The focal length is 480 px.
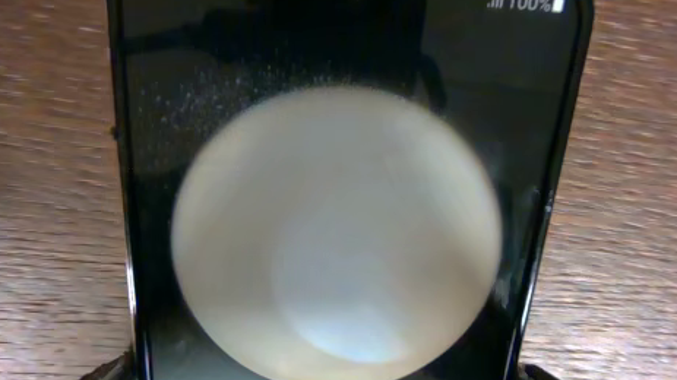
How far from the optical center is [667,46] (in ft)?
0.269

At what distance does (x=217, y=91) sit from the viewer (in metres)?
0.076

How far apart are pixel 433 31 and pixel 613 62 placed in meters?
0.033

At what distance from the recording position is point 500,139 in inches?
3.17

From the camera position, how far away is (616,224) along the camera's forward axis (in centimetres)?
9.0

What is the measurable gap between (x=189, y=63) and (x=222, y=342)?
0.049 meters

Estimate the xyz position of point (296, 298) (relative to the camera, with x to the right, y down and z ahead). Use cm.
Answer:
(-0.8, 1.9, 8.3)

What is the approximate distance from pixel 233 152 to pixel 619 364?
9.0cm

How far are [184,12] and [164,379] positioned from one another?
6.6cm

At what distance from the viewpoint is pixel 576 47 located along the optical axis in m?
0.078

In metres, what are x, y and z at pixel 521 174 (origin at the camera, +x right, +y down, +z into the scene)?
(0.031, -0.003, 0.082)

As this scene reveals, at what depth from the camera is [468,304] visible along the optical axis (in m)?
0.086

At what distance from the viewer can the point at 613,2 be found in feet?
0.262

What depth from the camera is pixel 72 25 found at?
77 mm

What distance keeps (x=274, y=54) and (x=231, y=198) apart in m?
0.024

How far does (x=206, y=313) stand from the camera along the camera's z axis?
3.33 inches

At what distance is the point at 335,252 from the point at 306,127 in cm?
2.2

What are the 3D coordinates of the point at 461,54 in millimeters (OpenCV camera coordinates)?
(20, -21, 77)
